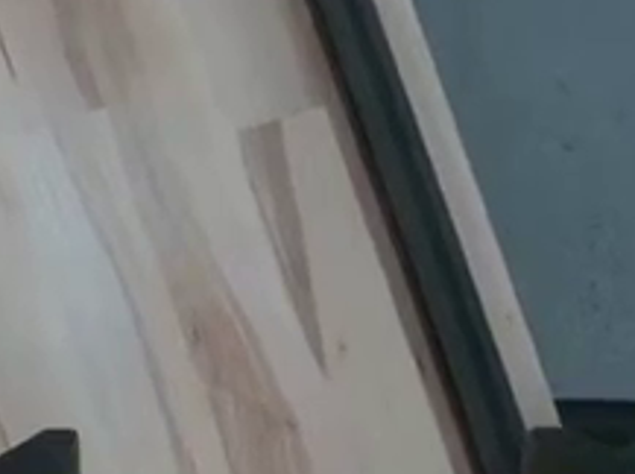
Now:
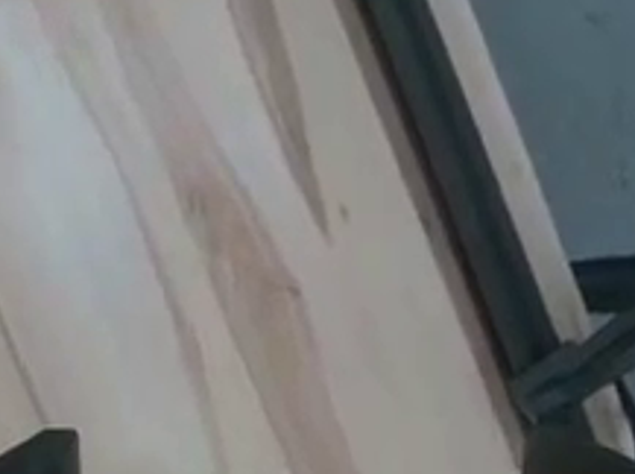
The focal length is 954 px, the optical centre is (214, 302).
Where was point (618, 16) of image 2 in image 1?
[594, 148]
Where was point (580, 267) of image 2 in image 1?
[565, 407]
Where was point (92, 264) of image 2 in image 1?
[97, 390]
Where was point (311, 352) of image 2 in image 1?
out of view
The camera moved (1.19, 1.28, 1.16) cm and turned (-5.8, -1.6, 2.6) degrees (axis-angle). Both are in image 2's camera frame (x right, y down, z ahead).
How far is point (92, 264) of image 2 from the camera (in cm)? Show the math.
Same point in image 1: (97, 390)
Lens distortion: small
With the camera's turn undone = (97, 390) rotated by (5.8, 1.6, -2.6) degrees = (126, 298)
Parallax in x = 126 - 92 = 34 px
Pixels from centre = 126 - 214 = -88 px
Depth = (focal length × move right - pixels from centre × move ahead) / parallax = (954 × 1.19 - (-88) × 1.16) / 34 = (1135.26 - (-102.08)) / 34 = 1237.34 / 34 = 36.4 cm
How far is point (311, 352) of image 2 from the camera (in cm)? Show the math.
Same point in image 1: out of view, so can't triangulate
Estimated depth ≈ 37.3 cm
